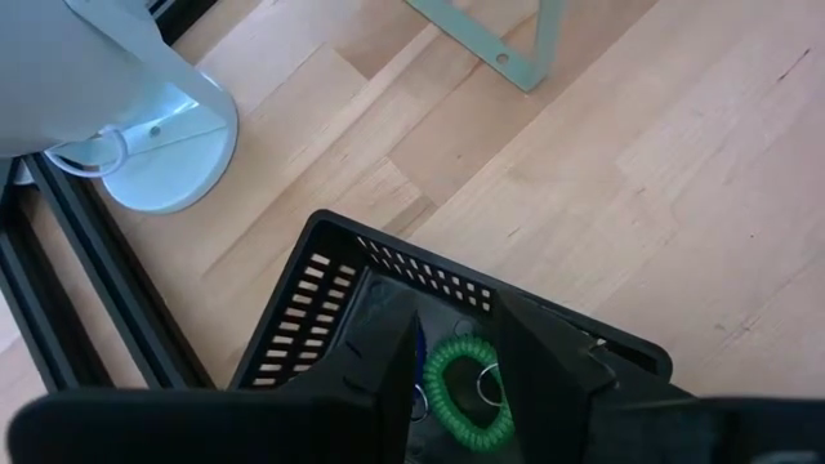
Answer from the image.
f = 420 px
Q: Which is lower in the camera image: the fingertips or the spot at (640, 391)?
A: the spot at (640, 391)
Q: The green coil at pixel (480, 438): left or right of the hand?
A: right
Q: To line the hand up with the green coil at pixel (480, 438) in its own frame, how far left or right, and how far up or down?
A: right: 0.8 inches and down: 3.9 inches
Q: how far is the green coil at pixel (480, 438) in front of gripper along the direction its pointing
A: 2.1 inches
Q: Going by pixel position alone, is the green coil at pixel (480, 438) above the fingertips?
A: no
